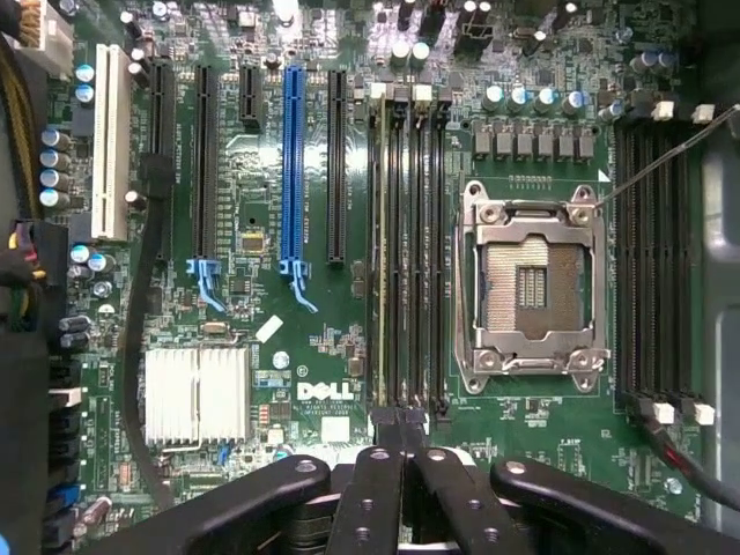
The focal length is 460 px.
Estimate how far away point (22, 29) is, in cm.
18.4
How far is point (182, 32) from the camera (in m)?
0.22
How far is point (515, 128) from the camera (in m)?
0.23
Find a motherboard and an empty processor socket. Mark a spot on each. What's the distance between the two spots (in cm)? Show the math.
Motherboard: pixel (348, 348), depth ≈ 21.7 cm
Empty processor socket: pixel (532, 283), depth ≈ 22.3 cm
Gap across the image ≈ 9.5 cm
Depth gap = 22.3 − 21.7 = 0.6 cm
Total distance = √(gap across the image² + depth gap²) = √(9.5² + 0.6²) = 9.5 cm
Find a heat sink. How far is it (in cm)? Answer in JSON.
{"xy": [198, 394], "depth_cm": 20.6}
